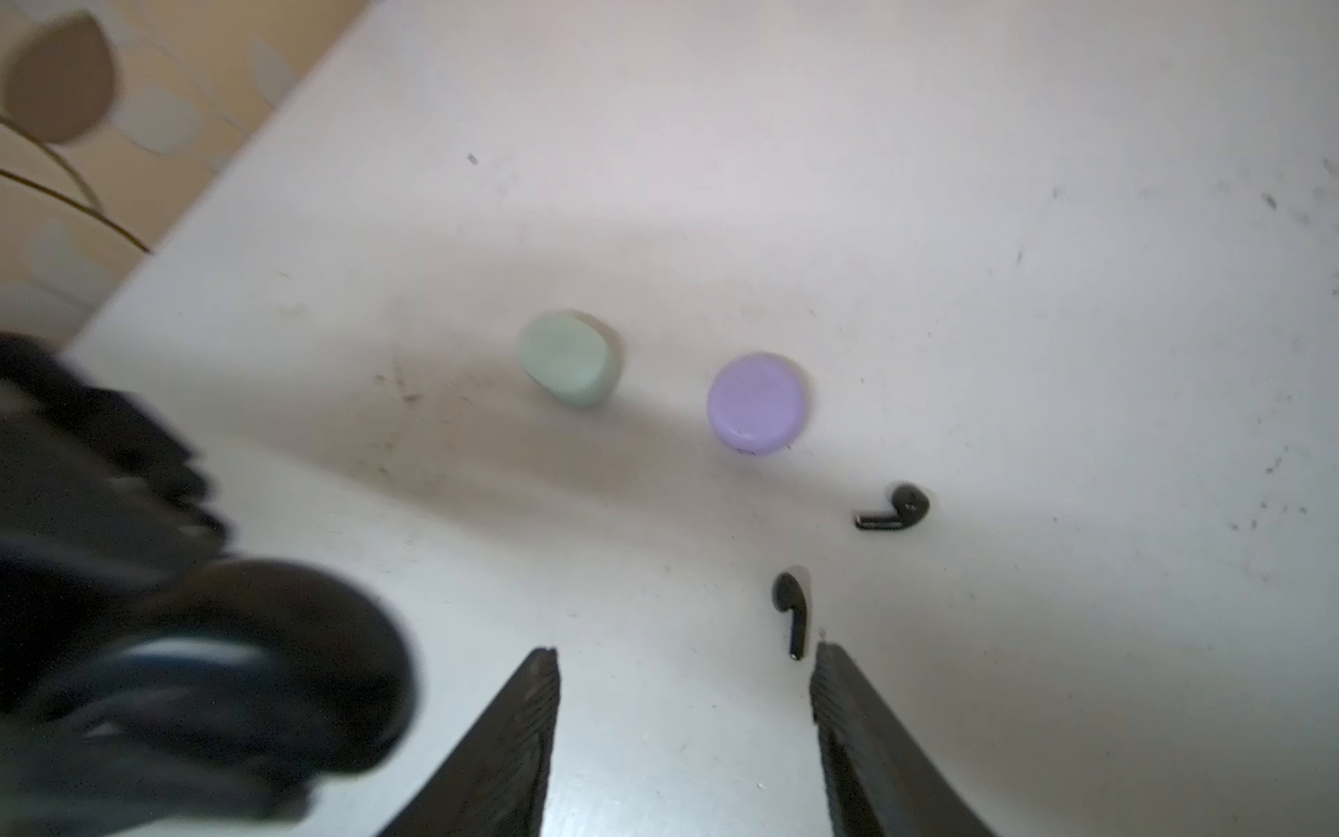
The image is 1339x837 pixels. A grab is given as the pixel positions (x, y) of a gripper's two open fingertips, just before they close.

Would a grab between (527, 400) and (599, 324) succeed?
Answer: Yes

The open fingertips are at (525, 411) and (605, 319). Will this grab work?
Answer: Yes

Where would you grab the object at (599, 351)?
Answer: [[535, 411], [607, 329]]

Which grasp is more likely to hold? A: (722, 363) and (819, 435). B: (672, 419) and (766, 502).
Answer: A

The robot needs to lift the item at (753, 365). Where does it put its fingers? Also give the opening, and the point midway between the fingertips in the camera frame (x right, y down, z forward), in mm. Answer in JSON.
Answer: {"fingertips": [[690, 418], [823, 403]], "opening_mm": 69, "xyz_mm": [36, 3, 245]}

